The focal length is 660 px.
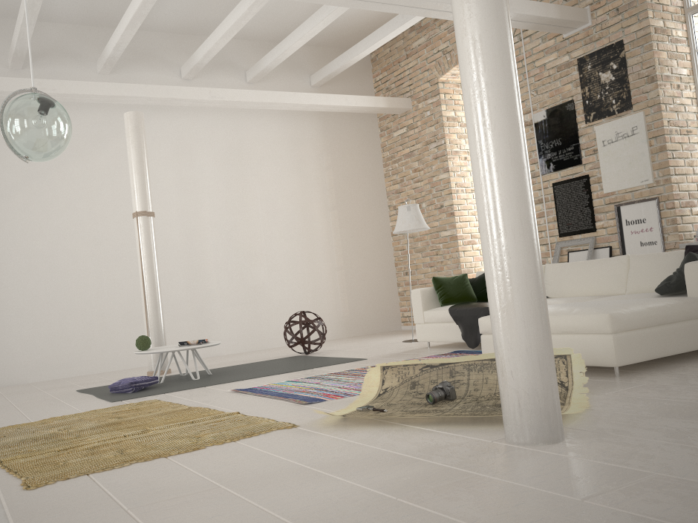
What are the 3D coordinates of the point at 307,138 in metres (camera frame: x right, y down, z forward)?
(-0.66, -1.98, 10.63)

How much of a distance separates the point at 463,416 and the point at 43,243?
6.74 m

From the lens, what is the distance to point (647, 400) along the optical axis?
362 centimetres

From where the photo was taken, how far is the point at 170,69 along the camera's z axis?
9.45 metres

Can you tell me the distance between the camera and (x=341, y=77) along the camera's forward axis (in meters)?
11.1

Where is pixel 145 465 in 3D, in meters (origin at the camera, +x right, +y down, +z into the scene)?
(-0.96, 0.97, 3.05)

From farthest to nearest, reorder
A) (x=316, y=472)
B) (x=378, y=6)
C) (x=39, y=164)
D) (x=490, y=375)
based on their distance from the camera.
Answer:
(x=39, y=164), (x=378, y=6), (x=490, y=375), (x=316, y=472)

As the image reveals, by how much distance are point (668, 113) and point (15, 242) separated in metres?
7.73

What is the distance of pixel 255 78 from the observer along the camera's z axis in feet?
32.7

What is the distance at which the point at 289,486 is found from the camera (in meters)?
2.53

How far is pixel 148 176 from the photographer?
7.59 m

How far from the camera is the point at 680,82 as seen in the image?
25.1 ft

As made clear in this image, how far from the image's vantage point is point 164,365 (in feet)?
24.4

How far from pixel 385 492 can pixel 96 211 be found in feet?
24.2

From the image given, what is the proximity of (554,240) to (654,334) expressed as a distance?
4.17 metres

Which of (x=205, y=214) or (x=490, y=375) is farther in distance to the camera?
(x=205, y=214)

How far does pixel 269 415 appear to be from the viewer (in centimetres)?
412

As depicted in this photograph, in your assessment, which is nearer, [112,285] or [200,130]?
[112,285]

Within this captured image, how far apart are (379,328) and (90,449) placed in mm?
7732

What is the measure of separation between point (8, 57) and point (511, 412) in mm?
8016

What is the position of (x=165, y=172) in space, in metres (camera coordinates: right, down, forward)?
(-2.62, -1.28, 9.25)

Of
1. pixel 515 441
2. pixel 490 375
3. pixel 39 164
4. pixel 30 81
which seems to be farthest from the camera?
pixel 39 164

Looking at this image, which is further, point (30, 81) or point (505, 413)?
point (30, 81)
